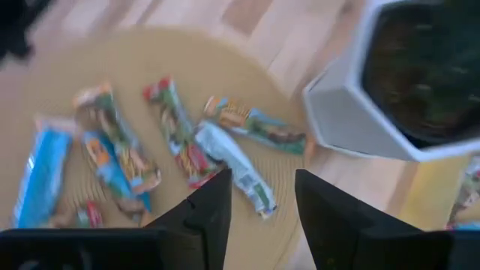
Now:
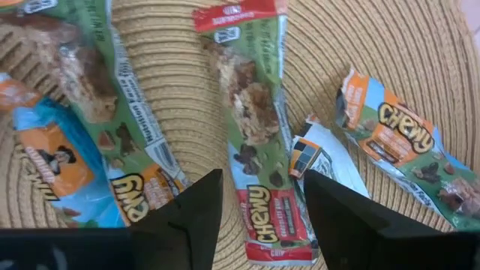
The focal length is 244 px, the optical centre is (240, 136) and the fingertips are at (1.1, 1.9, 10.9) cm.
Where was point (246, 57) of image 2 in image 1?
[162, 100]
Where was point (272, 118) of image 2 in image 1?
[176, 119]
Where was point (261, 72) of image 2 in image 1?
[169, 103]
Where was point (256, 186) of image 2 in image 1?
[181, 149]
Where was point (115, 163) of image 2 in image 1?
[118, 145]
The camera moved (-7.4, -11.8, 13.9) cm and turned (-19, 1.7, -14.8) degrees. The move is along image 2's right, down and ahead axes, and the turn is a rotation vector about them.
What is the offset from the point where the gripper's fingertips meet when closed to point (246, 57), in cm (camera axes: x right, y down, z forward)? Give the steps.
Match in image 1: (162, 100)
Lens distortion: small
Corrected for the turn = (162, 100) rotated by (19, -1.7, 14.8) degrees = (168, -14)
Disparity in x = 168 - 246 = -78 px
Pixels from centre = 168 - 240 = -72 px
Depth = (focal length * move right - pixels from centre * move ahead) / disparity = (244 * (-7.4) - (-72) * 13.9) / (-78) = (-1805.6 - (-1000.8)) / (-78) = -804.8 / (-78) = 10.3 cm
Right of the camera = (x - centre x) * depth / focal length = (246 - 240) * 10.3 / 244 = 0.3 cm
Down from the camera = (y - centre y) * depth / focal length = (57 - 136) * 10.3 / 244 = -3.3 cm
From the fingertips = (right, down, depth) - fingertips = (0.3, -3.3, 10.3) - (1.1, 1.9, 10.9) = (-0.8, -5.2, -0.6) cm
Between the fingers? no
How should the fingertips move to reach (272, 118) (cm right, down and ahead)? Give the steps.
Match in image 1: (176, 119)
Lens distortion: small
Corrected for the turn = (176, 119) rotated by (19, -1.7, 14.8) degrees = (180, 14)
Disparity in y = 14 - 118 = -104 px
Pixels from centre = 14 - 136 = -122 px
Depth = (focal length * move down - pixels from centre * move ahead) / disparity = (244 * (-11.8) - (-122) * 13.9) / (-104) = (-2879.2 - (-1695.8)) / (-104) = -1183.4 / (-104) = 11.4 cm
Right of the camera = (x - centre x) * depth / focal length = (272 - 240) * 11.4 / 244 = 1.5 cm
Down from the camera = (y - centre y) * depth / focal length = (118 - 136) * 11.4 / 244 = -0.8 cm
From the fingertips = (right, down, depth) - fingertips = (1.5, -0.8, 11.4) - (1.1, 1.9, 10.9) = (0.4, -2.7, 0.5) cm
Between the fingers? no
